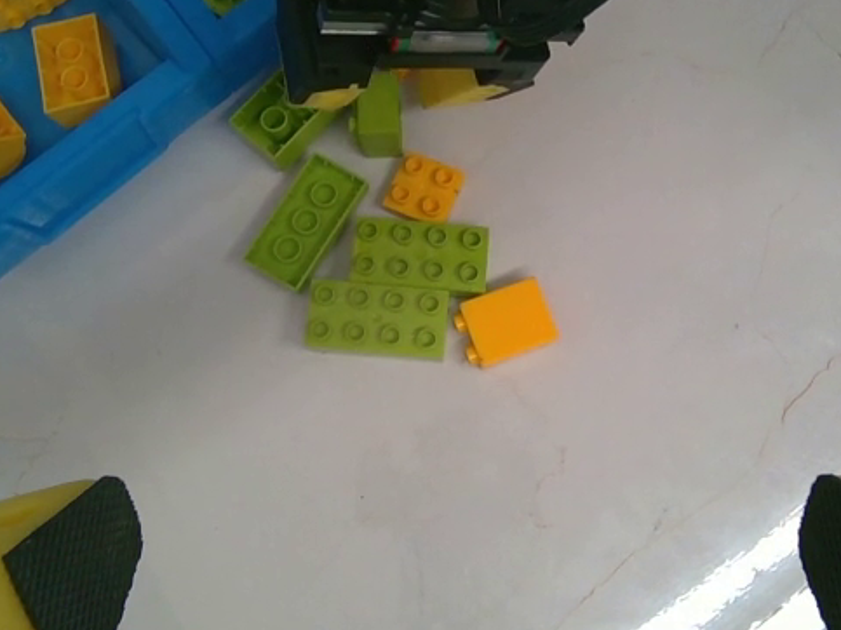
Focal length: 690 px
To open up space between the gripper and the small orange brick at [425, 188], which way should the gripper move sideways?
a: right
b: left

a

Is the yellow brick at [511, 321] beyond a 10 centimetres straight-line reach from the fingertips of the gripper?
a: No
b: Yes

b

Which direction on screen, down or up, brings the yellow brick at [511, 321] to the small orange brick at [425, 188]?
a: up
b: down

a

